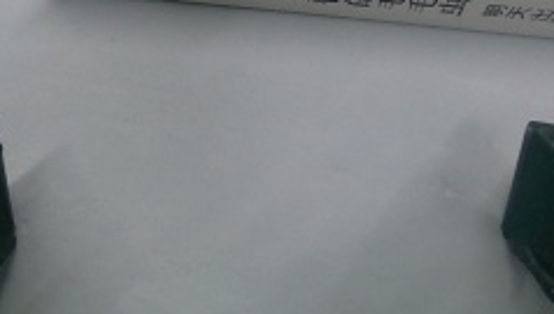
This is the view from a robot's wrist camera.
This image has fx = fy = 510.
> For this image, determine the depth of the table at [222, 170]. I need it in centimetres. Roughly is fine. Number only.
10
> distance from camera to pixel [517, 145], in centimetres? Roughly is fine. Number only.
11
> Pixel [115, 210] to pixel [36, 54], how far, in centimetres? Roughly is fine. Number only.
4
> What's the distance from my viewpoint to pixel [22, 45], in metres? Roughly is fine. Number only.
0.11
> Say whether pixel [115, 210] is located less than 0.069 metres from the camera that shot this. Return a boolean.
false
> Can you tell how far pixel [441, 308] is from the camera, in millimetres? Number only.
96
